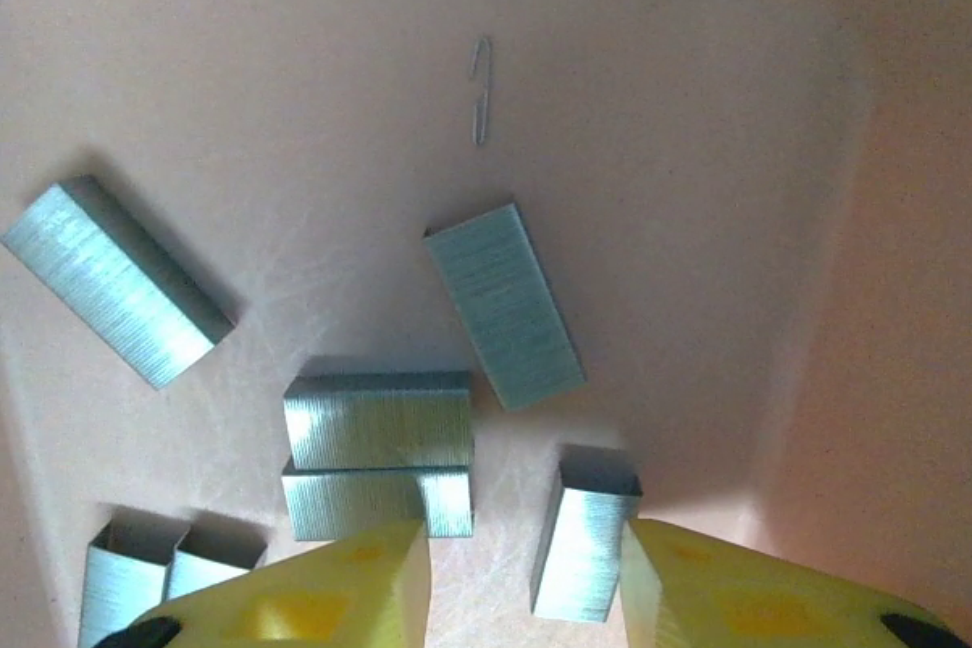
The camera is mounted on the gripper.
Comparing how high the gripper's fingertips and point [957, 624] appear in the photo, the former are higher.
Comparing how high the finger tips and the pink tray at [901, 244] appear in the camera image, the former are lower.
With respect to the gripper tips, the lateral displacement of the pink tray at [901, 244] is 5 cm to the right.
